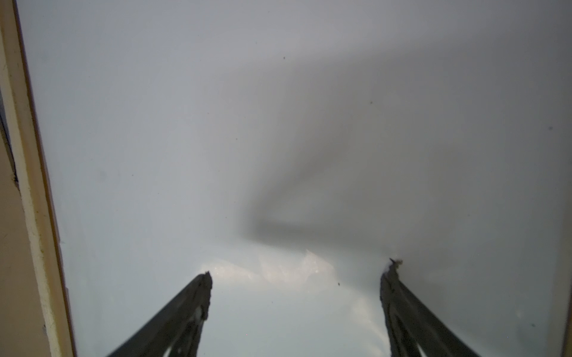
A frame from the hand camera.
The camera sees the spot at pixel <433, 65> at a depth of 8.2 cm.
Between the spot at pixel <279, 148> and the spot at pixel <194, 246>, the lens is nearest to the spot at pixel <279, 148>.
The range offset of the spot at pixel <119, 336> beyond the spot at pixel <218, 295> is 3.6 cm.
